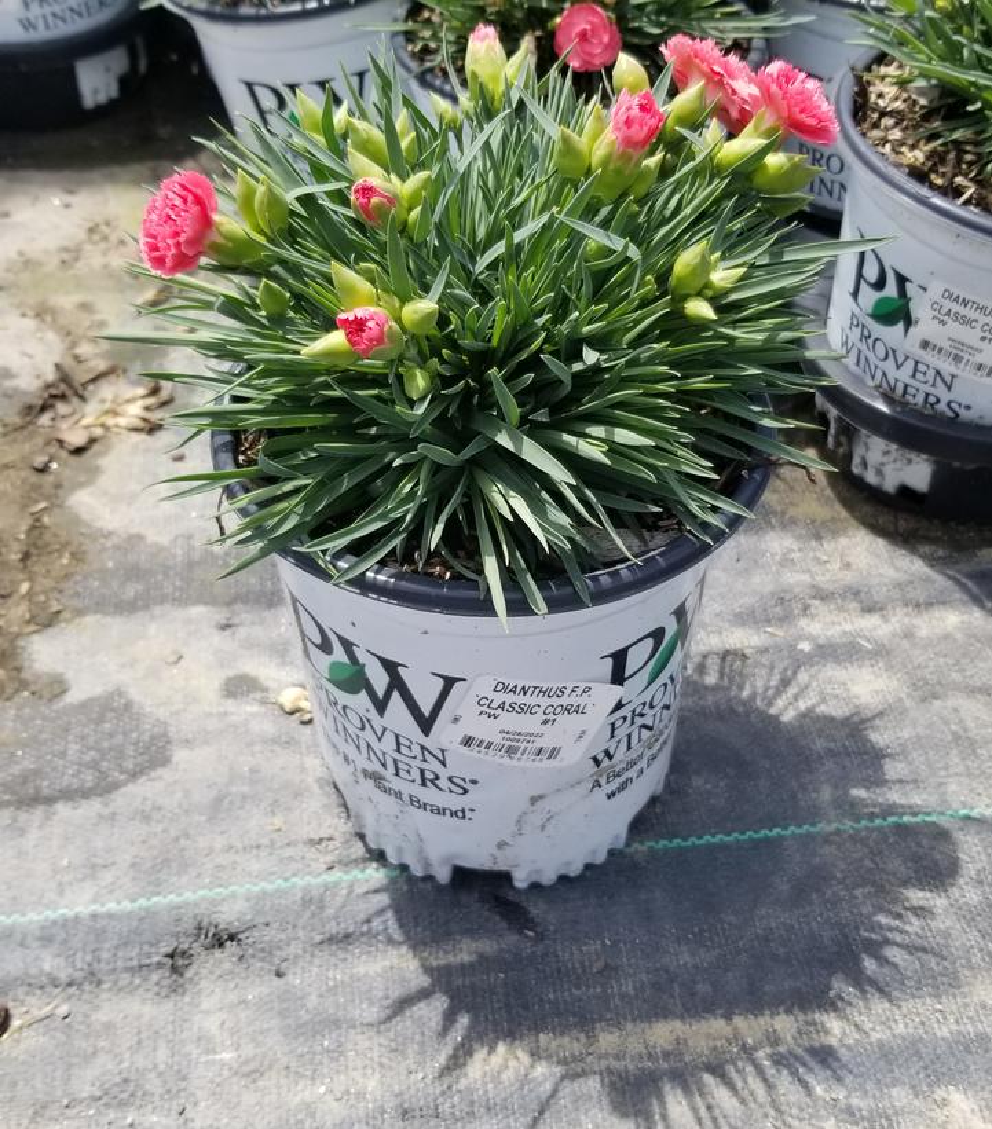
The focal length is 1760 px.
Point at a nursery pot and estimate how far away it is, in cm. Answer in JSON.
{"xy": [498, 702], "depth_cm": 58.0}
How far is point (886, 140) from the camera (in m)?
0.752
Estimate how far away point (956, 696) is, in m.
0.755
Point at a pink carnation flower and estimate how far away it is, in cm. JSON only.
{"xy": [178, 223], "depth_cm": 52.6}
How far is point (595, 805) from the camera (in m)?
0.650
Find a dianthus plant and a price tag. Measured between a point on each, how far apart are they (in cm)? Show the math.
Dianthus plant: pixel (496, 315), depth ~ 54.4 cm
Price tag: pixel (529, 721), depth ~ 58.8 cm
Difference in the image plane ~ 13.0 cm
Depth difference = 58.8 - 54.4 = 4.4 cm
Distance = sqrt(difference in the image plane**2 + depth difference**2) = sqrt(13.0**2 + 4.4**2) = 13.7 cm
